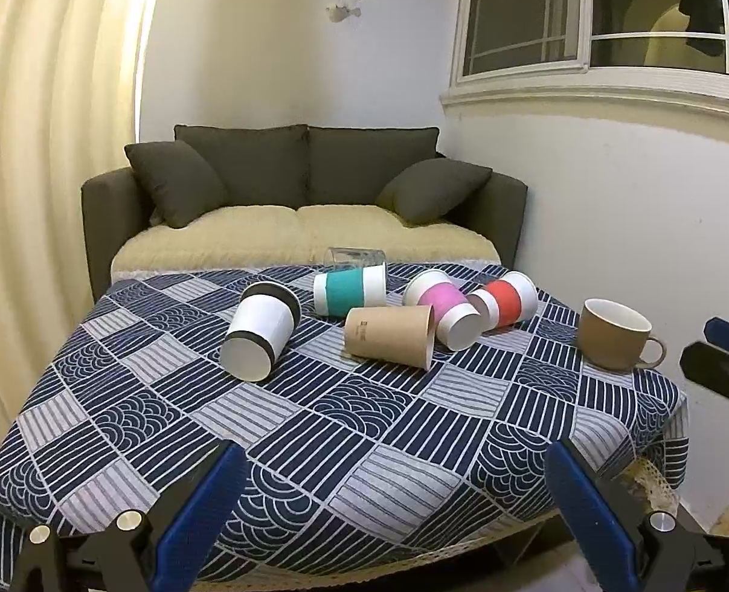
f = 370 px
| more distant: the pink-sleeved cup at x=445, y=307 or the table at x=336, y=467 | the pink-sleeved cup |
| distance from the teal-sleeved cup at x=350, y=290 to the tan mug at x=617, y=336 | 33.6 cm |
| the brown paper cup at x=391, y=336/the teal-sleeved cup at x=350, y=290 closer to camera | the brown paper cup |
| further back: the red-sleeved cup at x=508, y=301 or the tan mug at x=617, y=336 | the red-sleeved cup |
